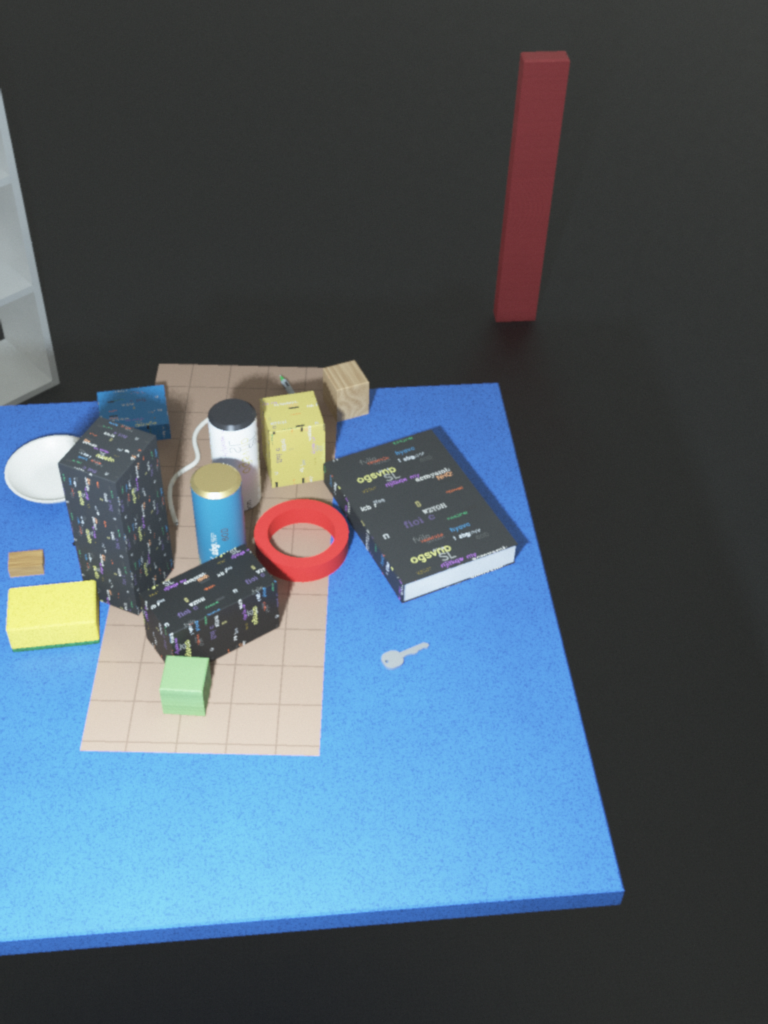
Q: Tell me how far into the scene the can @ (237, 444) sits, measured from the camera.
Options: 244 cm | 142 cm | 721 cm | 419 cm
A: 142 cm
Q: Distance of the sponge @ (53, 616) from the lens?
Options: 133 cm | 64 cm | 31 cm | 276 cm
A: 133 cm
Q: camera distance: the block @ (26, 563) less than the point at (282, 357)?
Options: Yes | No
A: Yes
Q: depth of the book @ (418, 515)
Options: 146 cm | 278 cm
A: 146 cm
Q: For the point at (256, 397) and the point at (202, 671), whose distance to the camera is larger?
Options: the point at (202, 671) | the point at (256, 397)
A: the point at (256, 397)
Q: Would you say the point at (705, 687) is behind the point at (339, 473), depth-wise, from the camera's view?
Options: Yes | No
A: Yes
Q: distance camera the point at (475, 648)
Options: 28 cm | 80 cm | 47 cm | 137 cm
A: 137 cm
